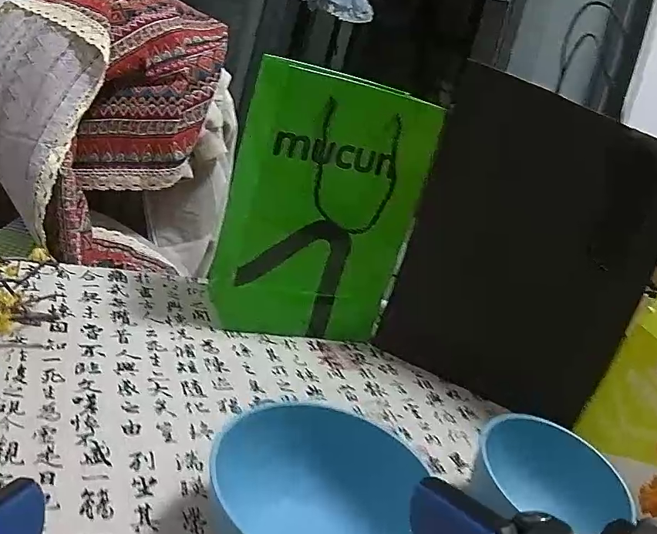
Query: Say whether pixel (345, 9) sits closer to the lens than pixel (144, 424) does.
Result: No
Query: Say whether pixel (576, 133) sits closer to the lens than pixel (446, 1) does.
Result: Yes
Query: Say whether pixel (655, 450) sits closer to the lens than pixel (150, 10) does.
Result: Yes
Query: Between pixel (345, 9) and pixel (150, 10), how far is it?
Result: Approximately 1683 millimeters
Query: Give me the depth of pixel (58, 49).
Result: Approximately 897 millimeters
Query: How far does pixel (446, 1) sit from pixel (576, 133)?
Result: Approximately 2786 millimeters
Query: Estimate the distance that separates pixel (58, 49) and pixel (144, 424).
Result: Approximately 770 millimeters
